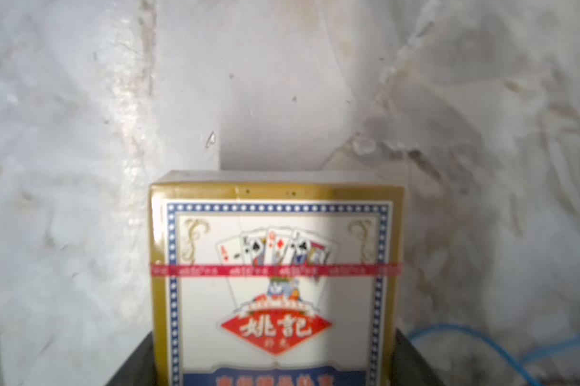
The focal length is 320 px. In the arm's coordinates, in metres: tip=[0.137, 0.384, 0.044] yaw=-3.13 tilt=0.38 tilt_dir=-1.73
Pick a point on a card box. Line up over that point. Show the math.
Card box: at (275, 299)
Where the gripper would land: (277, 345)
Gap right in the image ≈ -0.003 m
Gap up in the image ≈ 0.022 m
Image right, in the arm's axes = (cos(yaw), sin(yaw)) = (cos(-3.13), sin(-3.13)) = (-1.000, -0.012)
Image up, in the arm's axes = (-sin(yaw), cos(yaw)) = (0.012, -1.000)
Move = gap right × image right + gap up × image up = -0.003 × (-1.000, -0.012) + 0.022 × (0.012, -1.000) = (0.003, -0.022) m
Goal = tip + move = (0.137, 0.384) + (0.003, -0.022) = (0.140, 0.362) m
Length of the move = √(0.003² + (-0.022)²) = 0.022 m
Lined up before the move (within 0.02 m)? 0.022 ≥ 0.02, so no
